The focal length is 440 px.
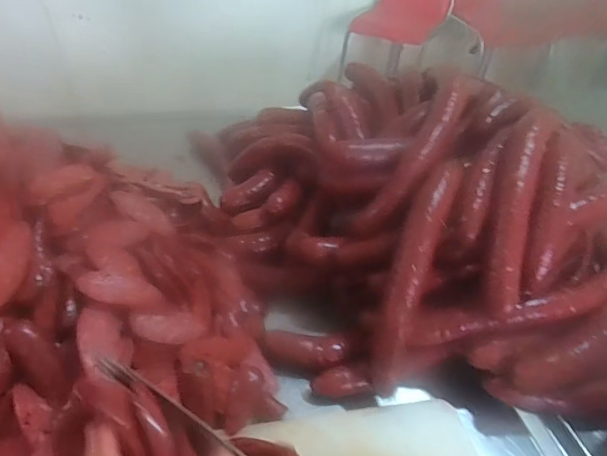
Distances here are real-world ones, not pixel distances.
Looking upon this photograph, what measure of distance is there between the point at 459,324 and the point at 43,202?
0.474 m

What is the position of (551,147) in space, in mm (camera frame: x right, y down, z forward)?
(283, -92, 526)

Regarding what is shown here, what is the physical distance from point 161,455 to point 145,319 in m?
0.186

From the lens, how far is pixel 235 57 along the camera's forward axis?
2.503 metres

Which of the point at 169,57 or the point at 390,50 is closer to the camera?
the point at 390,50

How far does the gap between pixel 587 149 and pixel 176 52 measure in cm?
220.2

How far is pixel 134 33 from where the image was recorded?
2370 millimetres

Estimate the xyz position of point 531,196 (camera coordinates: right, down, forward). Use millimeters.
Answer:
(244, -34, 492)

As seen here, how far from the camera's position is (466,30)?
6.256 feet

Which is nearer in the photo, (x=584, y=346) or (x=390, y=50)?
(x=584, y=346)

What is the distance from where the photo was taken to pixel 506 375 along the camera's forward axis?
48.6 centimetres

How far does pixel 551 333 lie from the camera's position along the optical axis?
0.490 meters

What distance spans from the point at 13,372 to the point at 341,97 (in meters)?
0.539

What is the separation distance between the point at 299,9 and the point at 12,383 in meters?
2.326

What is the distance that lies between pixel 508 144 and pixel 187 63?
7.652ft

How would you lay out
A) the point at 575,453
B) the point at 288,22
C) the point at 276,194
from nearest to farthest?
1. the point at 575,453
2. the point at 276,194
3. the point at 288,22

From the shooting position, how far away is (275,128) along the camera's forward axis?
2.448ft

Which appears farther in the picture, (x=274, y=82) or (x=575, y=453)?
(x=274, y=82)

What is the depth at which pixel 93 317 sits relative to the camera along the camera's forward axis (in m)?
0.438

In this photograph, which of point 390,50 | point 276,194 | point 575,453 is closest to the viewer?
point 575,453

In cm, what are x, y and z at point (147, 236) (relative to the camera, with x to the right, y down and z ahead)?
(-19.3, 1.1, 53.4)

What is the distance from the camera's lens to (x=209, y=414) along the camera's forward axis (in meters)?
0.442

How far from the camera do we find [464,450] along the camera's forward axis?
0.446 meters
